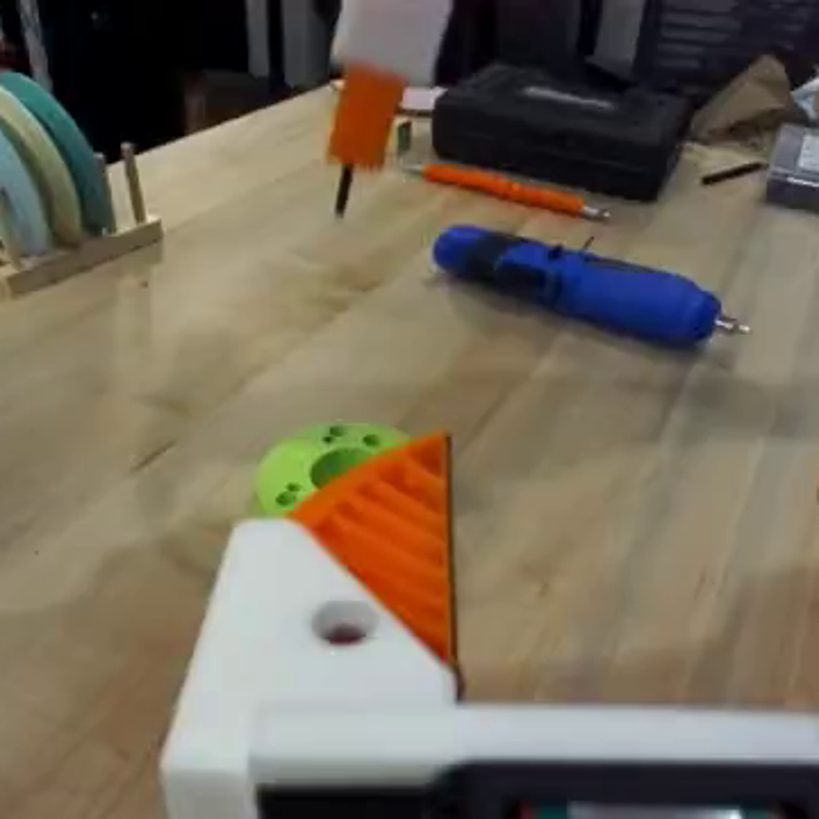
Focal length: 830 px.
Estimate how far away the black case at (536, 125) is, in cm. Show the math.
Real span ≈ 23.7 cm
Endpoints: (435, 107), (679, 152)
Span in the image = √((679 - 435)² + (152 - 107)²) = 248 px
Depth = focal length × real span / span in the image = 830 × 23.7 / 248 = 79.3 cm
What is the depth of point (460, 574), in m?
0.383
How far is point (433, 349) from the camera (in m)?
0.542
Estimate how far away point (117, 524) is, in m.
0.392
